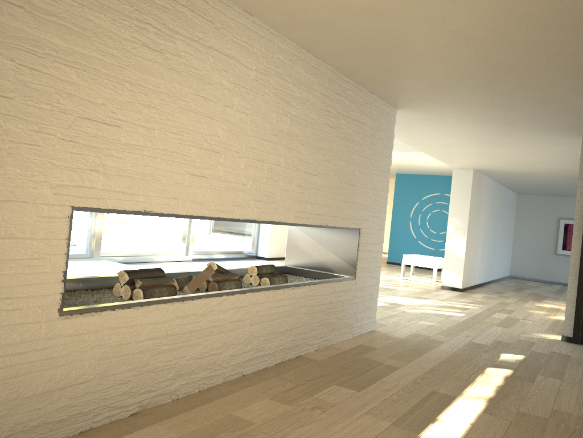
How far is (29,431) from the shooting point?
180cm

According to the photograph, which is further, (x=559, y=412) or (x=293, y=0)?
(x=559, y=412)

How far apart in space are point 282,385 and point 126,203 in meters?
1.36

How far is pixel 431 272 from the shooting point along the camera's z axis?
36.4 ft

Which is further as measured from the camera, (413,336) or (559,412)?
(413,336)

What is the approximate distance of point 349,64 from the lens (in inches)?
131

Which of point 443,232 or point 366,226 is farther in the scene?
point 443,232

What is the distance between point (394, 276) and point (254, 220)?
6964mm

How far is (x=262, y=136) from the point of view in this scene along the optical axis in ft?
9.23

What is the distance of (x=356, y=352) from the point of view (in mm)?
3614

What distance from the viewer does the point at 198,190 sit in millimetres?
2424

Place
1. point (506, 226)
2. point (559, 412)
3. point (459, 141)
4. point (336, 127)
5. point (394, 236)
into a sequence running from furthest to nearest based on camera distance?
point (394, 236) → point (506, 226) → point (459, 141) → point (336, 127) → point (559, 412)

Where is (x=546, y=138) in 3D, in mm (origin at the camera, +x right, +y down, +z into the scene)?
(2564, -739, 5080)

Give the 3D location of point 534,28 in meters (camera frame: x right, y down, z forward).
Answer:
(1.19, -0.89, 2.46)

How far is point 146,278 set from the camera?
8.66 feet

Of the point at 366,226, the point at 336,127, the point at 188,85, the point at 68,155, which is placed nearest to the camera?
the point at 68,155

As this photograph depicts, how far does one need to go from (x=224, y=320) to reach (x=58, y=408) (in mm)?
947

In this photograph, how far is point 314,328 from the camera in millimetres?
3510

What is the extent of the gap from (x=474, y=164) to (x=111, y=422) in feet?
21.6

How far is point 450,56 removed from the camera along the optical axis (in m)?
2.97

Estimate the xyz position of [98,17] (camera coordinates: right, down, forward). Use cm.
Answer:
(-72, -73, 189)

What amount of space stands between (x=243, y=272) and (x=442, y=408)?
1.76m

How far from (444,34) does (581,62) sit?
863 mm
